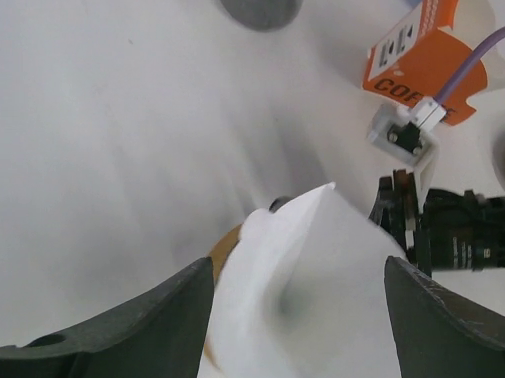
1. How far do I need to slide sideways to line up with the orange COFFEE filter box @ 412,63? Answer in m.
0.106 metres right or so.
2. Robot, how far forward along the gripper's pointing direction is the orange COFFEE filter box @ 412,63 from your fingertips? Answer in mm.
264 millimetres or so.
